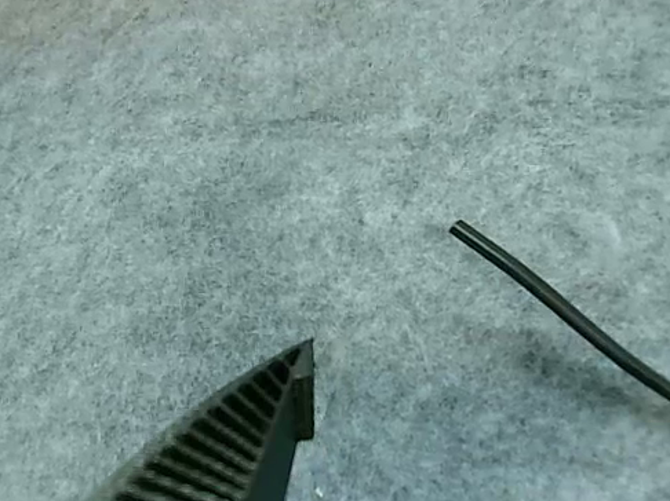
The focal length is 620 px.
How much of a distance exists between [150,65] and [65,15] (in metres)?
0.069

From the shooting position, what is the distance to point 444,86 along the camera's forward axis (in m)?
0.189

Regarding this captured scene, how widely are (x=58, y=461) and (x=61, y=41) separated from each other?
0.182m

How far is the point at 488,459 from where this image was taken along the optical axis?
0.143 meters

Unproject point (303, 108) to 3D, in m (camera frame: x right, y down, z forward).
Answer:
(-0.010, -0.047, 0.207)

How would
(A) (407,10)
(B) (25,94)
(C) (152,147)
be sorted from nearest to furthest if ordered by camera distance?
(A) (407,10) → (C) (152,147) → (B) (25,94)

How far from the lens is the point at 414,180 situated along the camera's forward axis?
180 millimetres

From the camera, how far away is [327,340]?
0.560 ft

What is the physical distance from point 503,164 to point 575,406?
0.220 ft

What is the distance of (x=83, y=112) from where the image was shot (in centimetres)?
25.2

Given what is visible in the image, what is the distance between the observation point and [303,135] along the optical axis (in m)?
0.203

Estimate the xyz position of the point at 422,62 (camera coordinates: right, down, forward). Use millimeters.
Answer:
(27, -59, 196)

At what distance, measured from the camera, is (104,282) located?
21.1 cm

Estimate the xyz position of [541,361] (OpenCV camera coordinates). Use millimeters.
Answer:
(49, 26, 147)

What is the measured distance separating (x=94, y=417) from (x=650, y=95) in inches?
7.21

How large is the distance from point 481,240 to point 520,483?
0.196 feet

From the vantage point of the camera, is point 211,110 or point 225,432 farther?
point 211,110

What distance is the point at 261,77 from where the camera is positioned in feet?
0.725

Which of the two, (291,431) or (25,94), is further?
(25,94)

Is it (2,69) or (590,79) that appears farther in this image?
(2,69)

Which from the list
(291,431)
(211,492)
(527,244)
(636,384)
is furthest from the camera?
(527,244)

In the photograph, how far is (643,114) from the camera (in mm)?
162

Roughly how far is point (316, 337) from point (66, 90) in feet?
0.541
